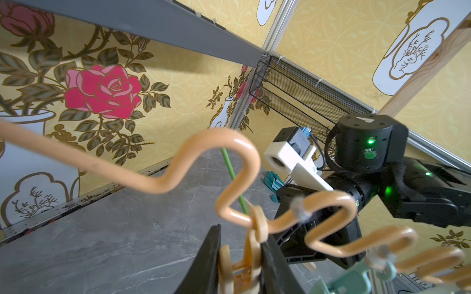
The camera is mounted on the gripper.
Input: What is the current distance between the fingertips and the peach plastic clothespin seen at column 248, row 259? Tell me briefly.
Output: Looks like 0.8 inches.
